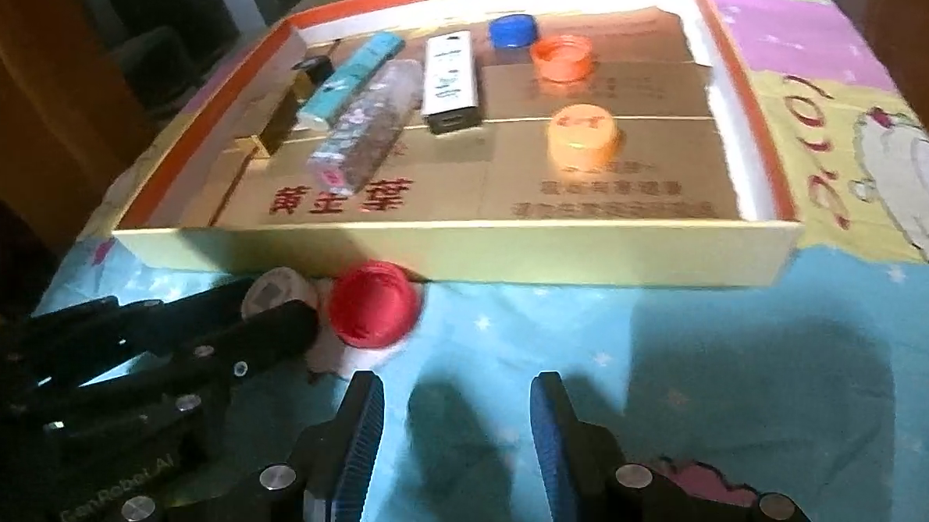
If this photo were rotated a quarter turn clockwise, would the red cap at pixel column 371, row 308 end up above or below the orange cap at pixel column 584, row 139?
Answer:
above
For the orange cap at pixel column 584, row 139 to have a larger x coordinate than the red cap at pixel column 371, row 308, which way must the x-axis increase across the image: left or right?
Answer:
right
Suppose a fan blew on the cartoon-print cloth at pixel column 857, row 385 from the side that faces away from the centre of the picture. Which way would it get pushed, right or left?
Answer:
left
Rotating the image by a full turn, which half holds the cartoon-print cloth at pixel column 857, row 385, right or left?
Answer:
right
